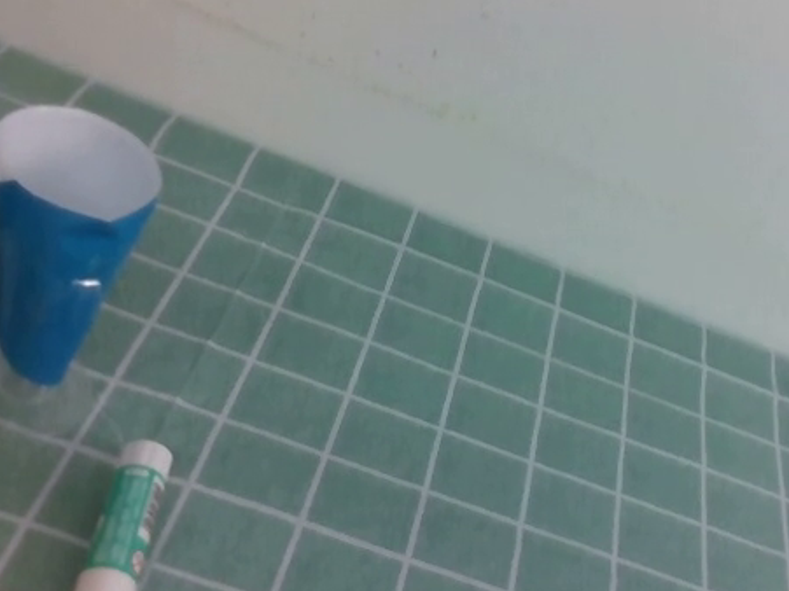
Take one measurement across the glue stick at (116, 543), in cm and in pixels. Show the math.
Actual size ≈ 2.0 cm
Endpoints: (94, 536), (147, 554)
Size in the image = √((147 − 94)² + (554 − 536)²) = 56 px
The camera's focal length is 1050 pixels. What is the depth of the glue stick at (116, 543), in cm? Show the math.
Distance = focal length × actual size ÷ size in the image = 1050 × 2.0 ÷ 56 = 37.5 cm
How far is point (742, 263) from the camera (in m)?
0.658
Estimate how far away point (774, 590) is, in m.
0.542
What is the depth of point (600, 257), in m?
0.667
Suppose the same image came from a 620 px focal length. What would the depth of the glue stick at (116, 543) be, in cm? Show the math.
Distance = focal length × actual size ÷ size in the image = 620 × 2.0 ÷ 56 = 22.1 cm
